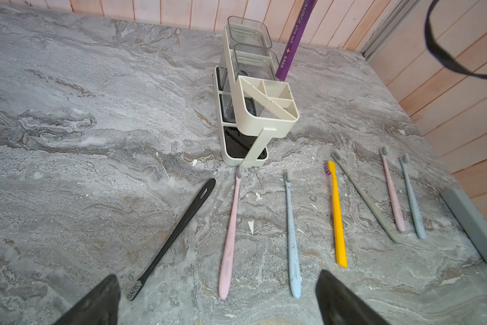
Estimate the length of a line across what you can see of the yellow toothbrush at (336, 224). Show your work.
Actual size: about 17.4 cm
Edges: (329, 160), (342, 266)
Apparent size = sqrt((342 - 329)^2 + (266 - 160)^2) = 107 px
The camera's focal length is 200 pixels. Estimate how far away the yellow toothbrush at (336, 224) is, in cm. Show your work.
Distance = focal length * actual size / apparent size = 200 * 17.4 / 107 = 32.5 cm
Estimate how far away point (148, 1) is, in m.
0.480
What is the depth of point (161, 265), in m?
0.254
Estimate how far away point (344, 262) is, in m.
0.298
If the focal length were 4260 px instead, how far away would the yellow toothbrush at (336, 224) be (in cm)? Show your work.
Distance = focal length * actual size / apparent size = 4260 * 17.4 / 107 = 692.7 cm
